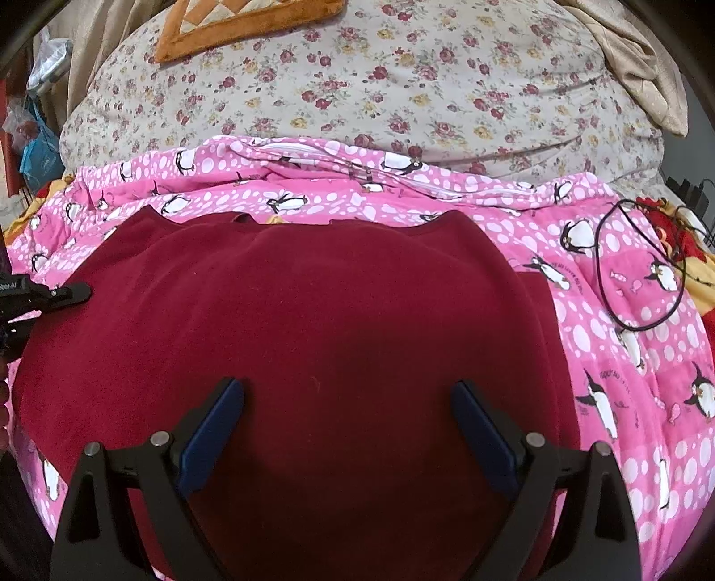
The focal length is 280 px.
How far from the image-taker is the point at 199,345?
0.425ft

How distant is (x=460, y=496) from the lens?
0.274 ft

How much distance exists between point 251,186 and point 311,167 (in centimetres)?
8.7

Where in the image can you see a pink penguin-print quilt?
[625, 357]

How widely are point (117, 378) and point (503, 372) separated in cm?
20.8

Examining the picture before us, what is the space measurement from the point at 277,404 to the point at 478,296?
0.392ft

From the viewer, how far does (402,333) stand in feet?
0.430

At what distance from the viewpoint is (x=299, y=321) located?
0.455 feet

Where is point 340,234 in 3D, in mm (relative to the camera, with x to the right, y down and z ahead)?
(-4, -50, 188)

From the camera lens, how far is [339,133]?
1.032 ft

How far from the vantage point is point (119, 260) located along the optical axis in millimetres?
188

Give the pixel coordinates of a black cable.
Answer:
[634, 268]

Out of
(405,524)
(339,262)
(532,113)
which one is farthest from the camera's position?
(532,113)

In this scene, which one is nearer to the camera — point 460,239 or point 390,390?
point 390,390

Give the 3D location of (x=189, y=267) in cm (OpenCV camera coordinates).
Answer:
(-11.4, -2.7, 17.6)

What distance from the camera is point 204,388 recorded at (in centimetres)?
11.4

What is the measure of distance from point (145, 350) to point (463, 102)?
18.25 inches

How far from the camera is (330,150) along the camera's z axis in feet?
1.016

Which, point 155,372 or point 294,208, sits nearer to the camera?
point 155,372

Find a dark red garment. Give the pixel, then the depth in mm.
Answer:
(312, 340), 131 mm

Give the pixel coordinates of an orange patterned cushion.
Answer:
[241, 22]

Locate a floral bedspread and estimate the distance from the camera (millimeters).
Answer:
[402,90], 302 millimeters
